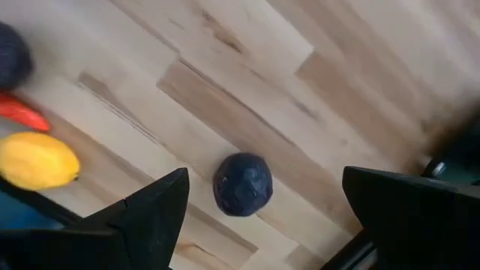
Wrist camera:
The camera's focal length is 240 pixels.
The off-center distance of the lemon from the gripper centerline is 20.5 cm left.
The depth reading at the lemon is 22.7 cm.
